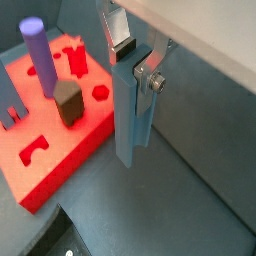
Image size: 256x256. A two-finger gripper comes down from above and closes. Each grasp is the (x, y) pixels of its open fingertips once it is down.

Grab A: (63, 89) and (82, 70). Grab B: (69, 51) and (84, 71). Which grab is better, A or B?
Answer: B

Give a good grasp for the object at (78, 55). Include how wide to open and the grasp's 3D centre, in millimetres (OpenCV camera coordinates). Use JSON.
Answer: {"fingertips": [[68, 68], [87, 53]], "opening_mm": 51, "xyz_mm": [-96, -105, 322]}

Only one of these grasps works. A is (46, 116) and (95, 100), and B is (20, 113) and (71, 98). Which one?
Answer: A

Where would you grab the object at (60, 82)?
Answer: [[51, 112], [88, 97]]

